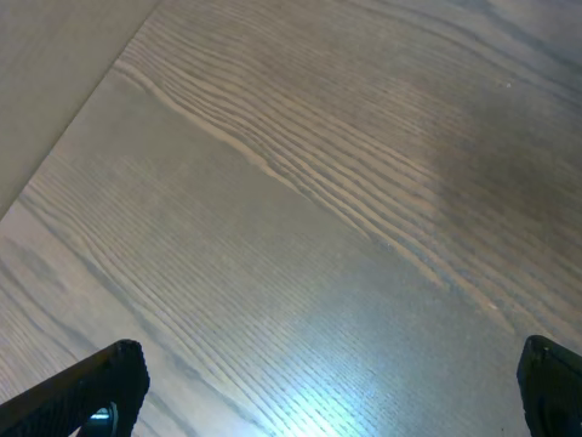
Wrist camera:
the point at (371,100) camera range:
372 millimeters
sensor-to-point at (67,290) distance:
441 millimeters
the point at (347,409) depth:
321 millimeters
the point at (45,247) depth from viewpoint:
464 millimeters
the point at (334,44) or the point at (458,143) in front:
the point at (458,143)
